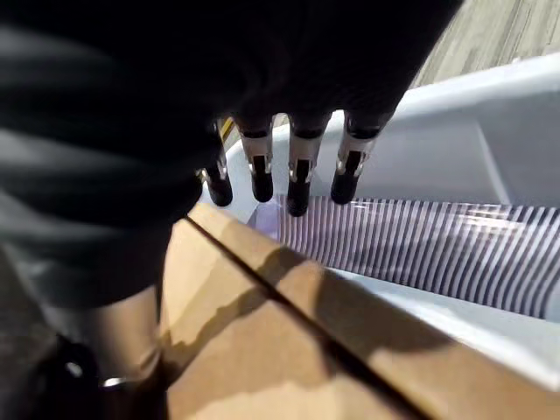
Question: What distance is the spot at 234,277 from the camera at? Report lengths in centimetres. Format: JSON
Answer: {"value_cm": 11.7}

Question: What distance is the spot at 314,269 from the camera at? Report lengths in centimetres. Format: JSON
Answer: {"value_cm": 10.9}

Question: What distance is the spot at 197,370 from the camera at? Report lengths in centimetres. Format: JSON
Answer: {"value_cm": 9.6}

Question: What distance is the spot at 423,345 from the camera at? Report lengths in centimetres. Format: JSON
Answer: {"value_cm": 7.4}

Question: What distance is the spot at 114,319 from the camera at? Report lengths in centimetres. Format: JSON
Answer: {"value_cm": 7.3}

